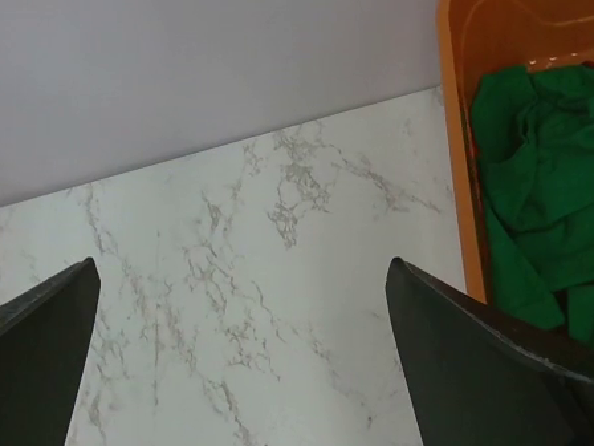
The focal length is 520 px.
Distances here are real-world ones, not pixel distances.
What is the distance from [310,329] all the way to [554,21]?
32.7cm

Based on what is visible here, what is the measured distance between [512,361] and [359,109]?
1.574 ft

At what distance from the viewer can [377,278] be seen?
0.475 metres

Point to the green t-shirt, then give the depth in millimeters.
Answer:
(574, 189), 388 millimeters

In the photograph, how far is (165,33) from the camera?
0.423 m

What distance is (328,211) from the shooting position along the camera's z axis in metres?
0.513

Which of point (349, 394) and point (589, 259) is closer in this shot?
point (589, 259)

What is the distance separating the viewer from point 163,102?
0.507 metres

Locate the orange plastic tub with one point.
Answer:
[459,82]

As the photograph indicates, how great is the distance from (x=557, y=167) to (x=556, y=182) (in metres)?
0.011

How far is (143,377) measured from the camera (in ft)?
1.675

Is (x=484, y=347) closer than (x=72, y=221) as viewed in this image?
Yes

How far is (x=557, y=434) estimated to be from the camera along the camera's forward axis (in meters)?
0.074

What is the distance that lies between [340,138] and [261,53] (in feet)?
0.416

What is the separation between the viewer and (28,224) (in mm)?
638

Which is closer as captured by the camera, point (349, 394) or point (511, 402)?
point (511, 402)

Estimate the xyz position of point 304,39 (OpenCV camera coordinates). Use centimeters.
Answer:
(0.6, -16.0, 44.7)

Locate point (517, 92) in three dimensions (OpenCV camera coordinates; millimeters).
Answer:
(184, -110, 449)

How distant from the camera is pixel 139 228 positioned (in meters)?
0.579
